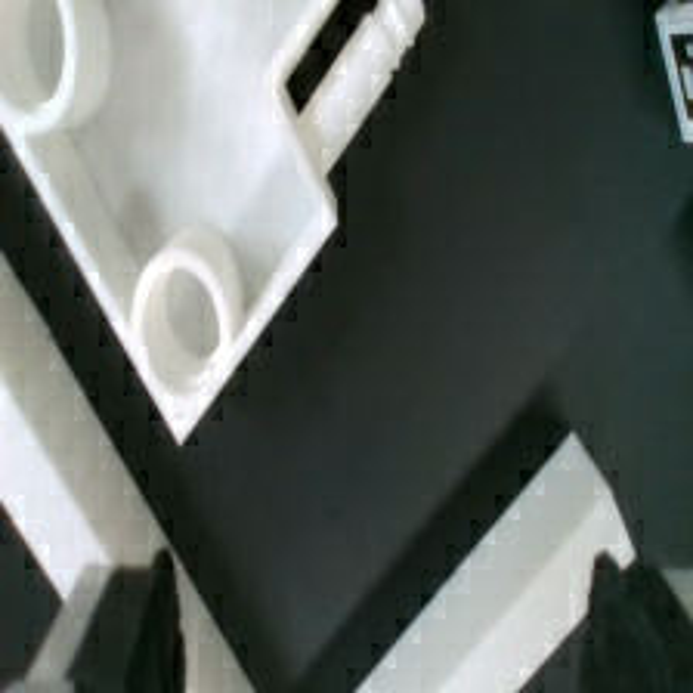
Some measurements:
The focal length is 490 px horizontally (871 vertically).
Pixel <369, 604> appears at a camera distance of 21.9 cm.
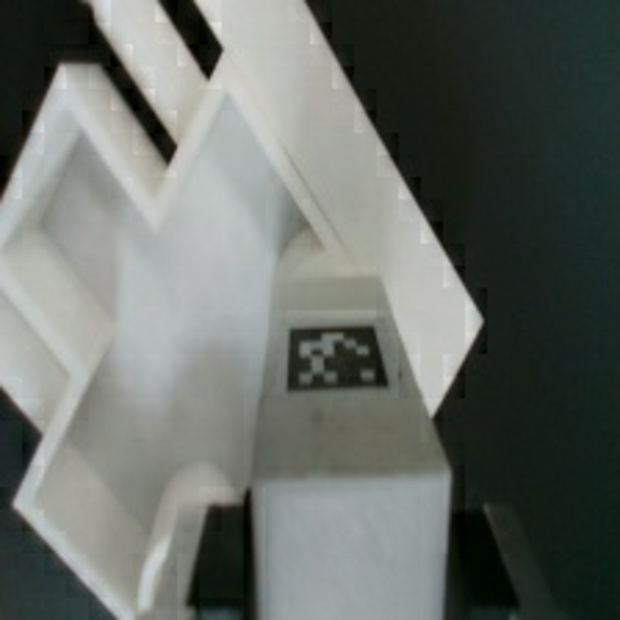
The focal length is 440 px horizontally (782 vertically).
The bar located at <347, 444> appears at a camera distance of 7.1 cm.
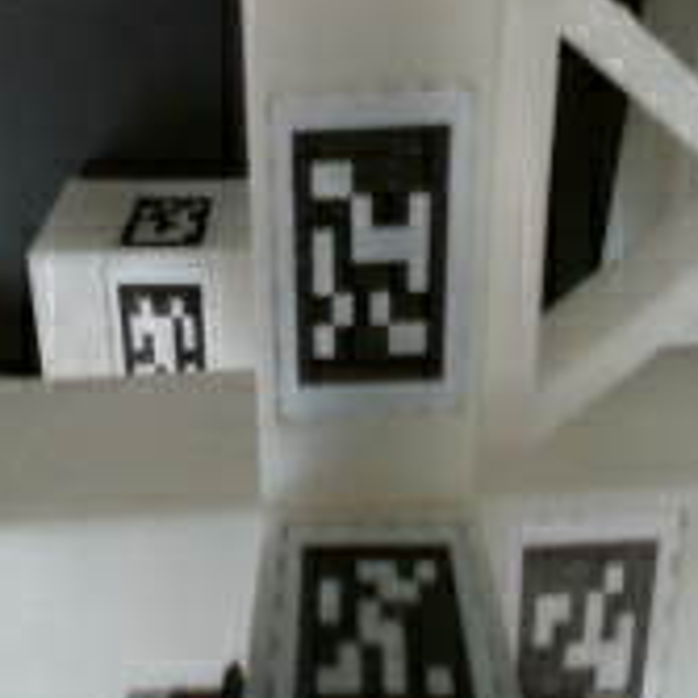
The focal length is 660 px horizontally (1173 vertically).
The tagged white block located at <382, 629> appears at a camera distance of 7.2 cm.
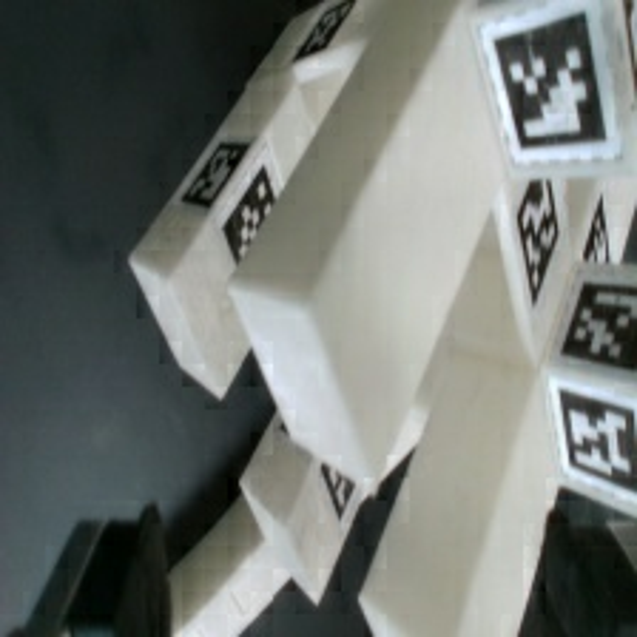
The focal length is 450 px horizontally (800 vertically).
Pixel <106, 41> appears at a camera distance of 17.9 cm.
